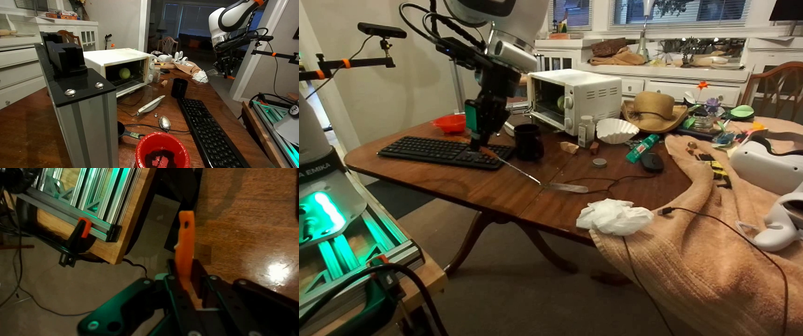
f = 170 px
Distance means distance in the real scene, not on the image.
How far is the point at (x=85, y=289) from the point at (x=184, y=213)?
They're about 1.405 m apart.
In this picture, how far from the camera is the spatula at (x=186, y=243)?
Close to 0.148 m.
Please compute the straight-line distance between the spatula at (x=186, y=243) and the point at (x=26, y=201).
About 0.432 m, straight-line.
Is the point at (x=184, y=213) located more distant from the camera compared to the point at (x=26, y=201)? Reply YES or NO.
NO
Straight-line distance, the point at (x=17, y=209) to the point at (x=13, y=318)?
Straight line: 1.883 m.
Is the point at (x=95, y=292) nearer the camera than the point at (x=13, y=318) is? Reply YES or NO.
YES
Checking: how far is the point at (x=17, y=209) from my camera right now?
The point at (x=17, y=209) sits about 0.419 m away.
